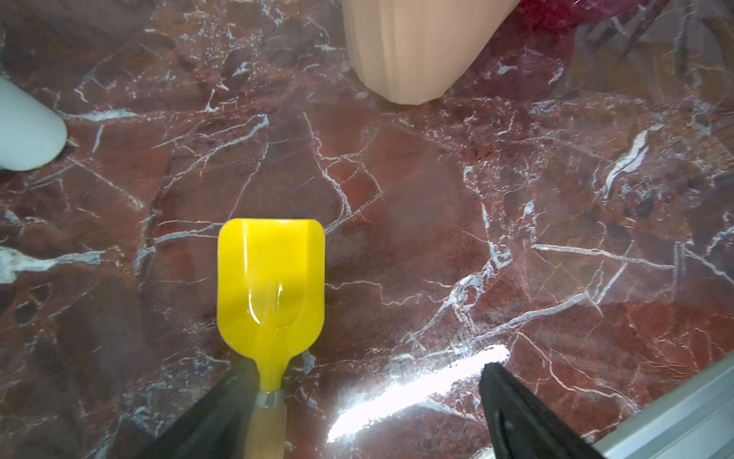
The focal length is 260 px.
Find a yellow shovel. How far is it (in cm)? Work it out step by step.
Pixel: (271, 252)
Endpoints: (223, 338), (315, 339)
Size in pixels = sqrt((315 - 223)**2 + (339 - 338)**2) = 92 px
Actual size ~ 5.7 cm
Distance = focal length * actual size / size in pixels = 260 * 5.7 / 92 = 16.1 cm
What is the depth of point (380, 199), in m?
0.21
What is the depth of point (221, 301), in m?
0.16
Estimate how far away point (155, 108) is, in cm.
20.5
